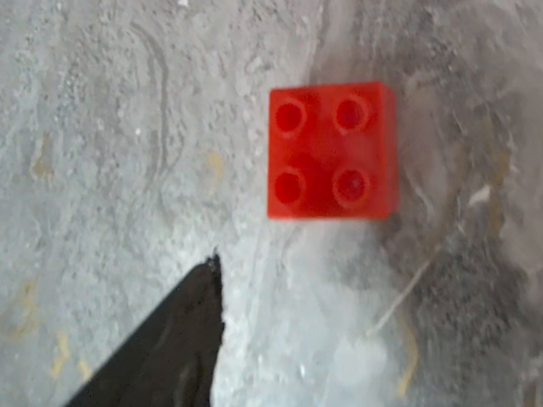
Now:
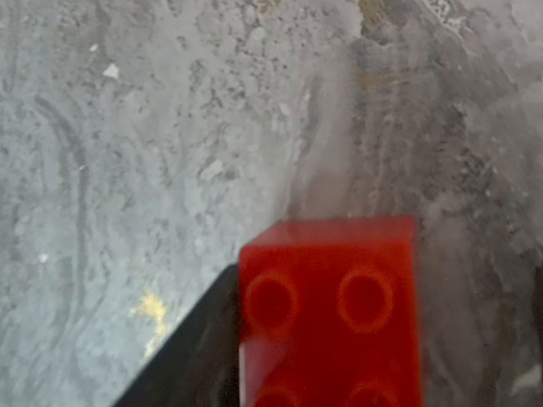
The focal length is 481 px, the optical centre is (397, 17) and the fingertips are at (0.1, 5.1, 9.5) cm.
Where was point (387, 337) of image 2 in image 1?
[364, 136]
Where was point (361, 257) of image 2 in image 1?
[349, 89]
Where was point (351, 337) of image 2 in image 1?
[340, 136]
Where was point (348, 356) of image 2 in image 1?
[338, 149]
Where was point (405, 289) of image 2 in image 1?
[376, 106]
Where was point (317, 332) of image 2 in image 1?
[317, 134]
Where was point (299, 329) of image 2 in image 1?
[306, 132]
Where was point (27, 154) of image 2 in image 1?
[125, 62]
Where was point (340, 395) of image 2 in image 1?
[332, 174]
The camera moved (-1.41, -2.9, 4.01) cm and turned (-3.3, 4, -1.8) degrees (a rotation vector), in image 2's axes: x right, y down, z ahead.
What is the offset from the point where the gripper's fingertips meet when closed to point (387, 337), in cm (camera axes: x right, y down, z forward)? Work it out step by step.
In image 1: (364, 136)
Lens distortion: small
Corrected for the turn = (364, 136) rotated by (3.3, -4, 1.8) degrees = (327, 106)
Shift in y = 106 - 337 = -231 px
Pixels from centre = 106 - 17 = 89 px
Depth = (focal length * move down - pixels from centre * move ahead) / shift = (481 * (-2.9) - 89 * 4.01) / (-231) = (-1394.9 - 356.89) / (-231) = -1751.79 / (-231) = 7.6 cm
Right of the camera: about -0.1 cm
Down from the camera: about 4.7 cm
Offset = (right, down, depth) - fingertips = (-0.1, 4.7, 7.6) - (0.1, 5.1, 9.5) = (-0.2, -0.4, -1.9) cm
Is that point where the fingertips would close? maybe
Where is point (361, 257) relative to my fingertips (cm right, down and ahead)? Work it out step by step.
In image 1: (349, 89)
Lens distortion: small
Corrected for the turn = (349, 89) rotated by (3.3, -4, 1.8) degrees = (313, 59)
Shift in y = 59 - 257 = -198 px
Pixels from centre = 59 - 17 = 42 px
Depth = (focal length * move down - pixels from centre * move ahead) / shift = (481 * (-2.9) - 42 * 4.01) / (-198) = (-1394.9 - 168.42) / (-198) = -1563.32 / (-198) = 7.9 cm
Right of the camera: about -0.6 cm
Down from the camera: about 3.7 cm
Offset = (right, down, depth) - fingertips = (-0.6, 3.7, 7.9) - (0.1, 5.1, 9.5) = (-0.7, -1.4, -1.6) cm
Is that point where the fingertips would close? no
